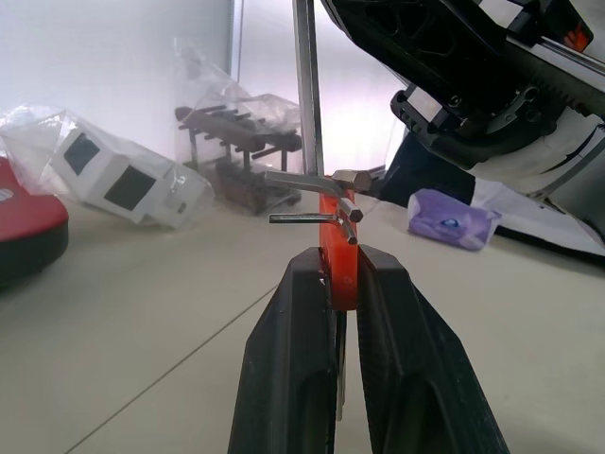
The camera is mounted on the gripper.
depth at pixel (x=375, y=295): 7.2 cm
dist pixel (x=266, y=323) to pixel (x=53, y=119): 42.2 cm
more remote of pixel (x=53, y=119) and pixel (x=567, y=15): Pixel (x=53, y=119)
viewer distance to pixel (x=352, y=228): 8.6 cm
